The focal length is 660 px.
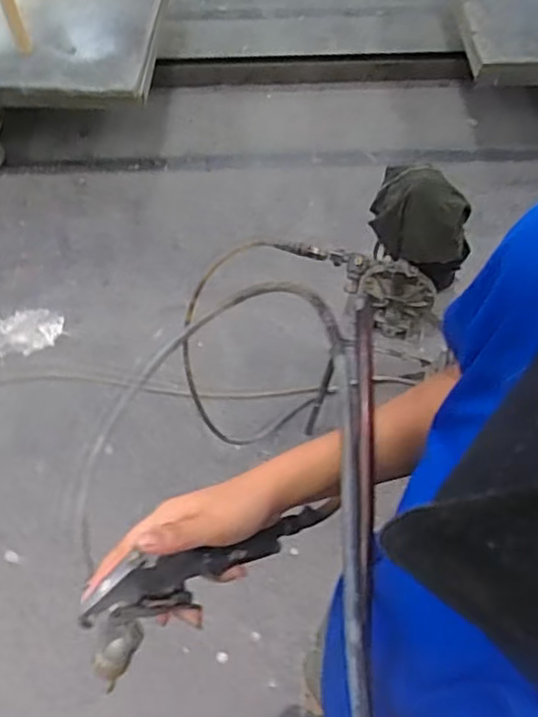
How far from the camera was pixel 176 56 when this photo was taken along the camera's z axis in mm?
2418

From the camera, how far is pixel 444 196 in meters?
1.095

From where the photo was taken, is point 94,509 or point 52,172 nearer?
point 94,509

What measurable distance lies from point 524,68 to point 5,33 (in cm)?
152.1

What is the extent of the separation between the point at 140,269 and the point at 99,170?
448 millimetres

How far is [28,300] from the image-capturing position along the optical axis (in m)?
1.885

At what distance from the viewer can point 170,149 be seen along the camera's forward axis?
7.386 ft

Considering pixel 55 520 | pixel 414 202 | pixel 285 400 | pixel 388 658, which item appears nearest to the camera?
pixel 388 658

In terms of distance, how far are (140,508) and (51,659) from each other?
356 mm

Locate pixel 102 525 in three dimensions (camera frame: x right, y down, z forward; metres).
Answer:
(-0.380, 0.381, 1.518)

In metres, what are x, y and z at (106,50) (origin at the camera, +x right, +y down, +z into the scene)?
(-0.466, -0.880, 1.883)

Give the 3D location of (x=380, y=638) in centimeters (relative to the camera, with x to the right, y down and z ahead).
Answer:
(7.2, 18.0, 42.9)

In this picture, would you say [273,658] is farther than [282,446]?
No

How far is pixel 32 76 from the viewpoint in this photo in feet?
5.827

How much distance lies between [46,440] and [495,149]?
1.826m

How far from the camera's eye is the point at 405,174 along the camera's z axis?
112.0 centimetres

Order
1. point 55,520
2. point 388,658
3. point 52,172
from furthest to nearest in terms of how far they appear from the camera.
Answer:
point 52,172
point 55,520
point 388,658

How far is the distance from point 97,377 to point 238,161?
0.949 metres

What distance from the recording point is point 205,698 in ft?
4.511

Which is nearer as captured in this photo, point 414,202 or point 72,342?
point 414,202

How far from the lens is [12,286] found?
6.286 ft

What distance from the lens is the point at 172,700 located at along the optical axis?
136.8cm

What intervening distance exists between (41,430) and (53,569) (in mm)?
376
